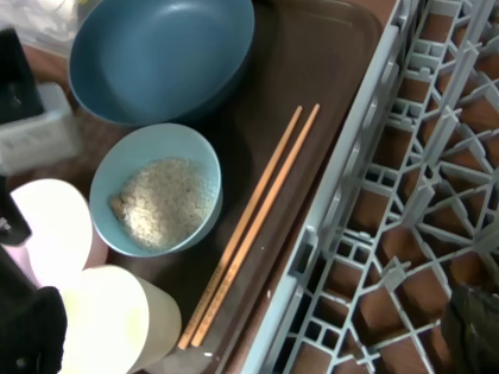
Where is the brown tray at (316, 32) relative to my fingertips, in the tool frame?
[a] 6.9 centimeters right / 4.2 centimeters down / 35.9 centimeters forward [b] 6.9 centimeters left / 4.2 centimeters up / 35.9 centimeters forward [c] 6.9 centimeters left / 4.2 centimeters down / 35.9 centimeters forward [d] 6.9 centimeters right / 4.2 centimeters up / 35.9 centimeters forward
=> [d]
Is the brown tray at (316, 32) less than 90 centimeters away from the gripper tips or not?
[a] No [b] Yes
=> [b]
